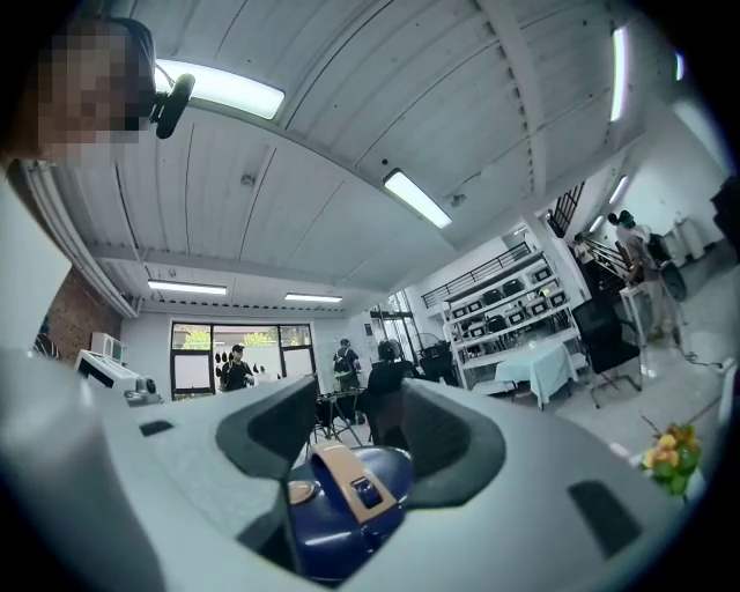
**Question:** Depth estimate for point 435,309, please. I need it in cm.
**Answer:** about 587.9 centimetres

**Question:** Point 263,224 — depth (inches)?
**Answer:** about 73.2 inches

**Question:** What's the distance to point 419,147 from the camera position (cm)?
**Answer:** about 138.4 centimetres

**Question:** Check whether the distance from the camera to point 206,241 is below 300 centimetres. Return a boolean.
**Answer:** true

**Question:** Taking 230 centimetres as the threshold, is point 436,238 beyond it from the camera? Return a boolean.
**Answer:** true

